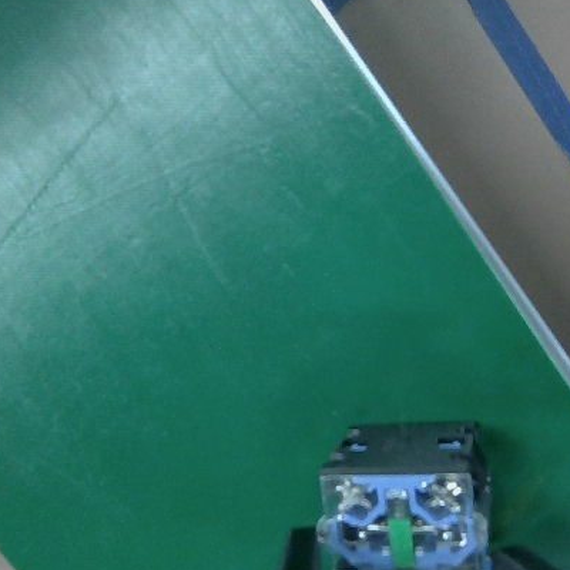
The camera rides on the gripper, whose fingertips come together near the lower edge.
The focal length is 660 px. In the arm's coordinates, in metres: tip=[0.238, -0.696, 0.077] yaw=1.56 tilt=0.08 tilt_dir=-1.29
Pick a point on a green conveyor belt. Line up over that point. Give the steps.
Green conveyor belt: pixel (188, 262)
Where the gripper would land: (409, 564)
Gap right in the image ≈ -0.052 m
Gap up in the image ≈ 0.073 m
Image right, in the arm's axes = (cos(yaw), sin(yaw)) = (cos(1.56), sin(1.56)) = (0.011, 1.000)
Image up, in the arm's axes = (-sin(yaw), cos(yaw)) = (-1.000, 0.011)
Move = gap right × image right + gap up × image up = -0.052 × (0.011, 1.000) + 0.073 × (-1.000, 0.011) = (-0.074, -0.051) m
New position = tip + move = (0.238, -0.696) + (-0.074, -0.051) = (0.164, -0.747) m
Length of the move = √((-0.074)² + (-0.051)²) = 0.090 m
Lined up to begin with (within 0.02 m)? 0.090 ≥ 0.02, so no
